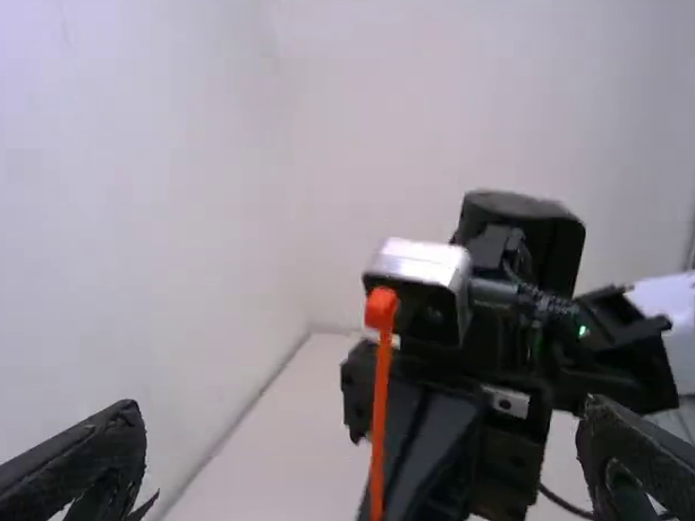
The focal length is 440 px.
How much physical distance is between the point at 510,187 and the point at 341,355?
53.1 centimetres

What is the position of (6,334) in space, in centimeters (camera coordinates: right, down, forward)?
(-34.2, 7.5, 45.0)

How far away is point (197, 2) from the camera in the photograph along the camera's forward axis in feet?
2.325

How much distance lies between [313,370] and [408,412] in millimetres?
830

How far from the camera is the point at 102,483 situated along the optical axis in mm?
83

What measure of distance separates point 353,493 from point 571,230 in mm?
578

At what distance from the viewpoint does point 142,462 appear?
0.307ft

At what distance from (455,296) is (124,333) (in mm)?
540

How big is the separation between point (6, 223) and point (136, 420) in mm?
469

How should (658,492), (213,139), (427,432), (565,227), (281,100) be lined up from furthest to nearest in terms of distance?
(281,100)
(213,139)
(565,227)
(427,432)
(658,492)

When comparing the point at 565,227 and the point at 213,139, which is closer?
the point at 565,227

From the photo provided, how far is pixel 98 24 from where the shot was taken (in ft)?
1.780

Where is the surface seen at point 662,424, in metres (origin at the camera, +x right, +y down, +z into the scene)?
(0.511, 0.266, 0.696)

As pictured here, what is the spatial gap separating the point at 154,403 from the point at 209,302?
181 mm

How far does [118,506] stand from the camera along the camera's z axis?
0.085m

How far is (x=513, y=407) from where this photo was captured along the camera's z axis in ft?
0.643

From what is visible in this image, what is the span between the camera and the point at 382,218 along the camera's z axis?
3.147ft

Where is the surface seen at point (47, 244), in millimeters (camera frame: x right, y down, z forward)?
(-328, -18, 488)

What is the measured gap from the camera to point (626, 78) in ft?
2.392

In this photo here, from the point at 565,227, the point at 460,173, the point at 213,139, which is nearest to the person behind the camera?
the point at 565,227

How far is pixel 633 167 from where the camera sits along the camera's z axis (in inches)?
30.27

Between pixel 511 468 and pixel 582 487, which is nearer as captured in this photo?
pixel 511 468

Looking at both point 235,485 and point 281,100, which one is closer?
point 235,485
